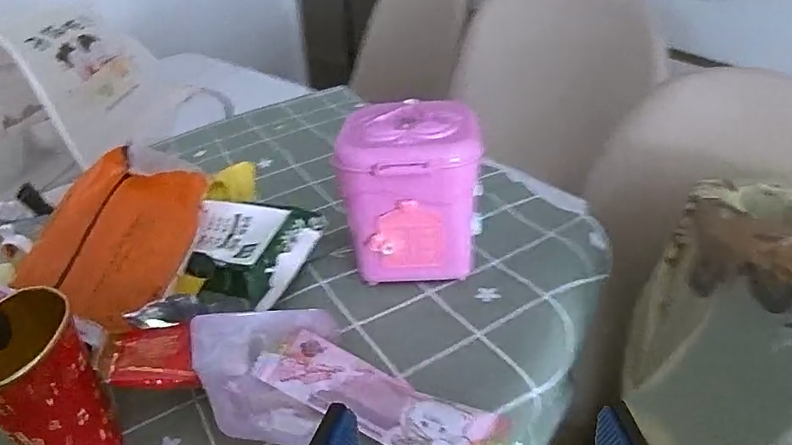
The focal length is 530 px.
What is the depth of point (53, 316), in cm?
19.2
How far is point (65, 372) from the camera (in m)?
0.171
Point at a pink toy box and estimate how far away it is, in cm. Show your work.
Location: (406, 163)
Edges: (341, 194), (476, 187)
Size in pixels = sqrt((476 - 341)^2 + (194 - 187)^2) = 135 px
Physical size ≈ 7.5 cm
Distance from the camera = focal length * physical size / size in pixels = 530 * 7.5 / 135 = 29.4 cm
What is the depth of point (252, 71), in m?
0.804
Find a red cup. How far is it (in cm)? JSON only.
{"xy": [38, 389], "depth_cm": 15.8}
